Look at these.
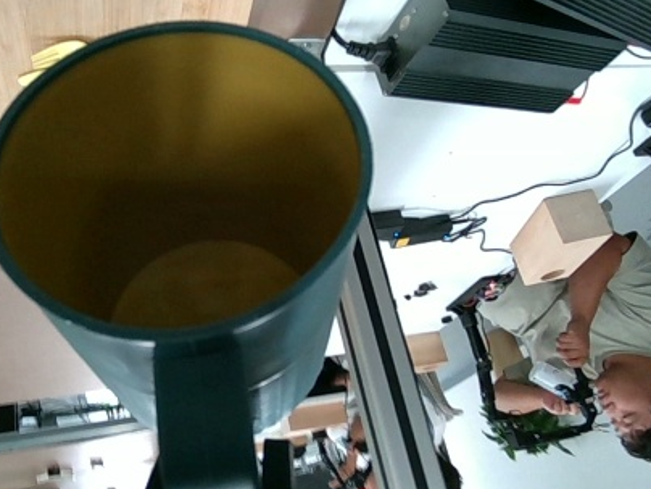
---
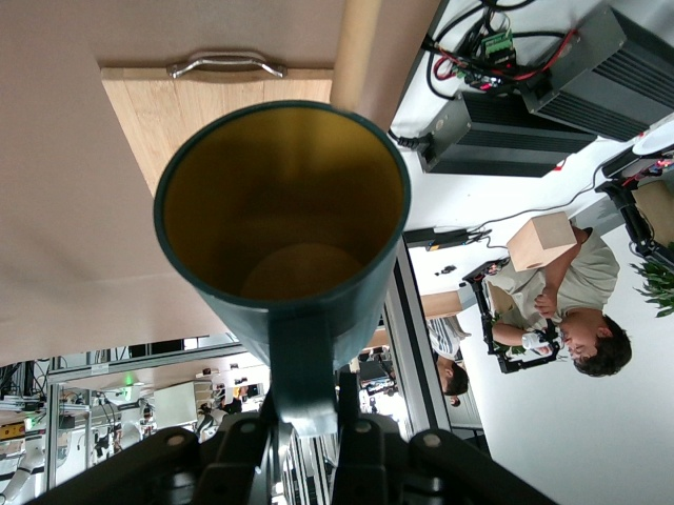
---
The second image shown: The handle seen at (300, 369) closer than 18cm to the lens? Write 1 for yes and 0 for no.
1
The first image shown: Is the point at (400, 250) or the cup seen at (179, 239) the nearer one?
The cup seen at (179, 239)
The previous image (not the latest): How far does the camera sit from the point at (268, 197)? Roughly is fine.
18cm
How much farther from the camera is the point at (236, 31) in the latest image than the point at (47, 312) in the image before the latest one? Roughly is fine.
27cm
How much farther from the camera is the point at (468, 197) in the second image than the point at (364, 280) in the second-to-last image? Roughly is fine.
34cm
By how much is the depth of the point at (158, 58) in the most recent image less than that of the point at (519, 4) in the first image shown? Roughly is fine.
24cm
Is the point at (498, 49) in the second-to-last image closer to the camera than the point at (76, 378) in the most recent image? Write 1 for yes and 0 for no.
1
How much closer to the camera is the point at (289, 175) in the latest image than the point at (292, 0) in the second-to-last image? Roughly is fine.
42cm
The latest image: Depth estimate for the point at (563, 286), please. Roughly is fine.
167cm
